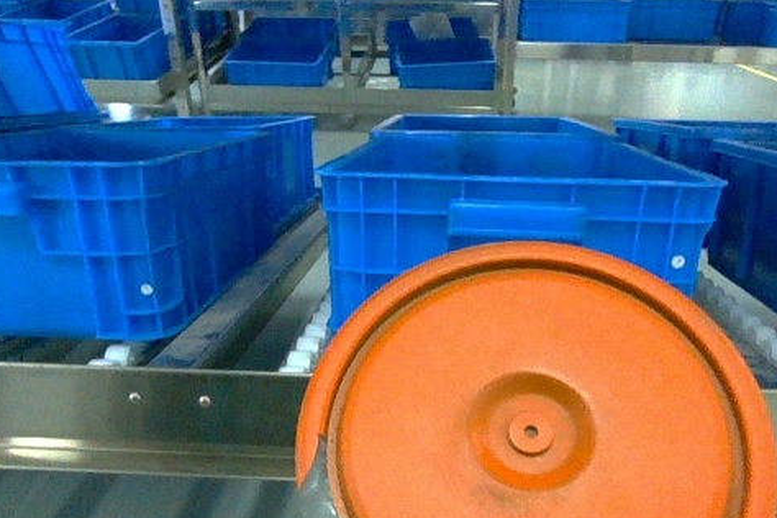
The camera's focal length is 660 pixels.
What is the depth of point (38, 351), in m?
0.650
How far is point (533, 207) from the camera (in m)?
0.509
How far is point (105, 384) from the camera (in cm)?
52.4
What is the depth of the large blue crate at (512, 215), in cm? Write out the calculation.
Real span ≈ 30.8 cm
Endpoints: (331, 232), (719, 196)
Span in the image = sqrt((719 - 331)^2 + (232 - 196)^2) = 390 px
Depth = focal length * real span / span in the image = 660 * 30.8 / 390 = 52.1 cm
